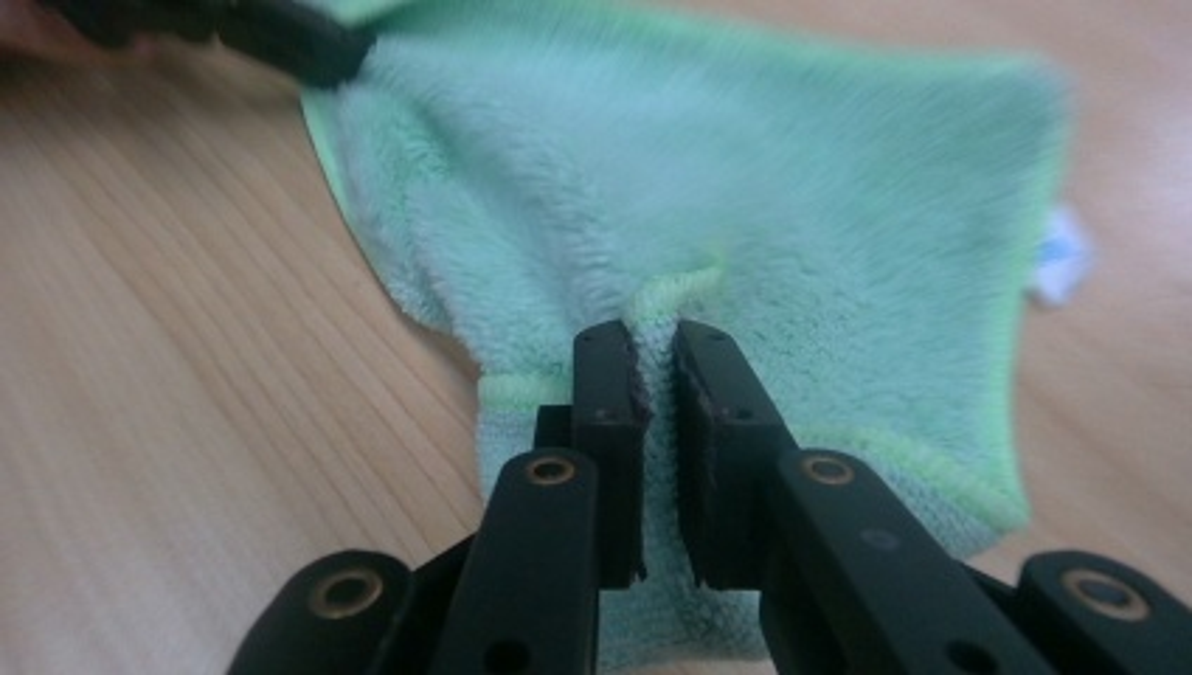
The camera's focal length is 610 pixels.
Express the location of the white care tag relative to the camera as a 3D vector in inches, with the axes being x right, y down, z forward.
(5.3, -1.0, 6.8)

